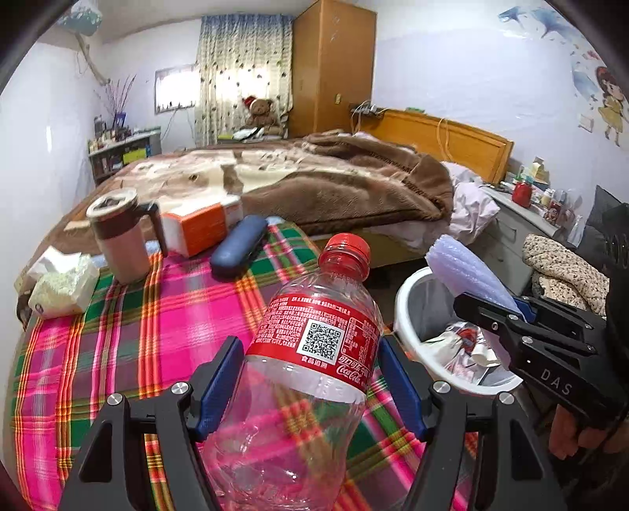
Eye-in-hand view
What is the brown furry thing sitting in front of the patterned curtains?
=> It looks like a teddy bear
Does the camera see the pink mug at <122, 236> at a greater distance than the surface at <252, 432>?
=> Yep
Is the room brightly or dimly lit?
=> The room is brightly lit, with pale walls that look almost washed out in places.
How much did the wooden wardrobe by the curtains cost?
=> Can't tell from the photo
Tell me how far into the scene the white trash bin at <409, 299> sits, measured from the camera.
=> 335 mm
